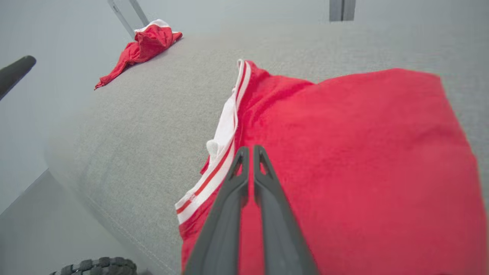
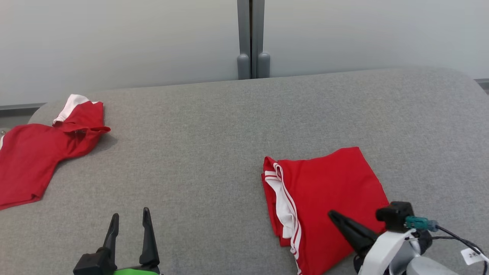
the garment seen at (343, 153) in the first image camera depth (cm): 15
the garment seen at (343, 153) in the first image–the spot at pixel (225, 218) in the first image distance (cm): 12
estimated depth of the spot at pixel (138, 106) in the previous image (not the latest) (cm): 34
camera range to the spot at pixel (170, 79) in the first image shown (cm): 37
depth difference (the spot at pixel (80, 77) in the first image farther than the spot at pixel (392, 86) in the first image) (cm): 77
